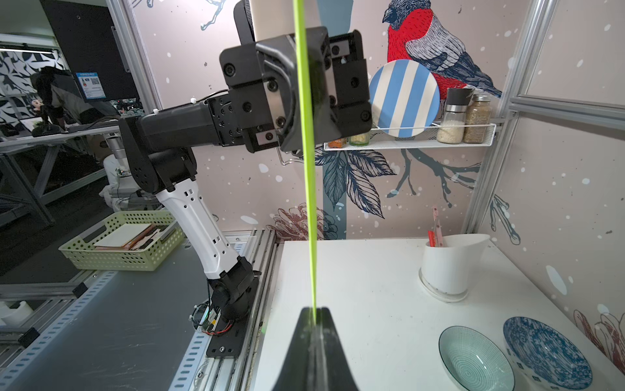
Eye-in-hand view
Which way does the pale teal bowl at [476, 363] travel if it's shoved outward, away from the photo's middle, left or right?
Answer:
right
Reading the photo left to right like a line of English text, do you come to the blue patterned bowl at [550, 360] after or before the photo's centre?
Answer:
after
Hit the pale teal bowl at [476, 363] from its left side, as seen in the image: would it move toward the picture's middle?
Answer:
no
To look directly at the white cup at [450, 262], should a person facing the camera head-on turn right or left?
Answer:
left
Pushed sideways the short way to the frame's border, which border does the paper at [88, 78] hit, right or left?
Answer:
left
